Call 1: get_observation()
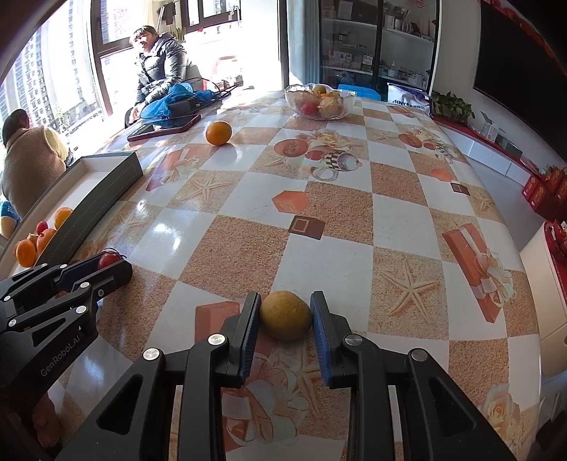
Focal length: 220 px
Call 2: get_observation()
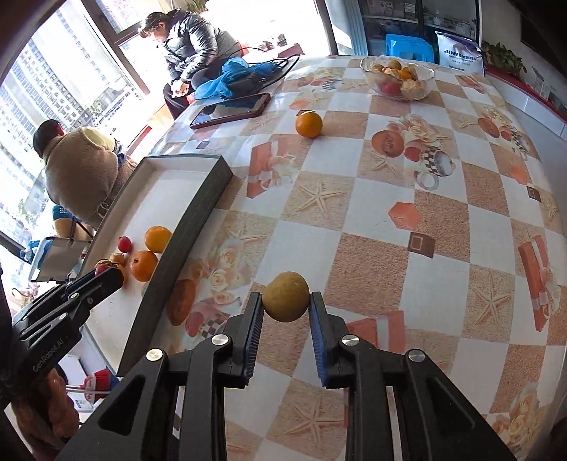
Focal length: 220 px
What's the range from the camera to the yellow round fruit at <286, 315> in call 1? 4.1 inches
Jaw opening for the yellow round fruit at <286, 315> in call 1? 1.1 inches
